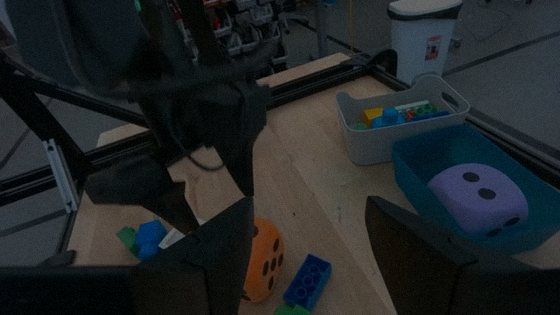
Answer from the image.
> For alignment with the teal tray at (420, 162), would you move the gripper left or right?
Right.
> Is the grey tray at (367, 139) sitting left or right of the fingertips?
Right.
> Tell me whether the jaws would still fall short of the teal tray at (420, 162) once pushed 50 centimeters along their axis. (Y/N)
N.
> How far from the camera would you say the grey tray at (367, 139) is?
Roughly 44.7 centimeters.
